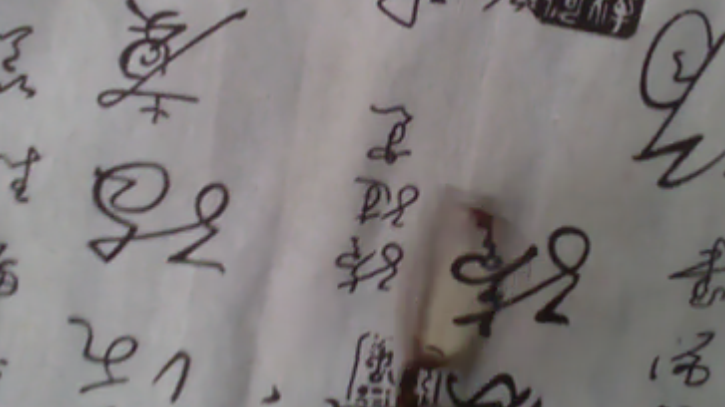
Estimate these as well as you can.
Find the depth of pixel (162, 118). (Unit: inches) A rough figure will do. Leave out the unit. 10
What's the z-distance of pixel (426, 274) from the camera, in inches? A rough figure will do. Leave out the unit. 10
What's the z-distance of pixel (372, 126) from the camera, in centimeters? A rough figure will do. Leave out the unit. 26
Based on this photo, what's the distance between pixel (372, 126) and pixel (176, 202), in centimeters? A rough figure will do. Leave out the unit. 6
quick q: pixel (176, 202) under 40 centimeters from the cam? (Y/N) Y
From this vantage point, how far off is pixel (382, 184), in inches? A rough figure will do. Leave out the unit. 10
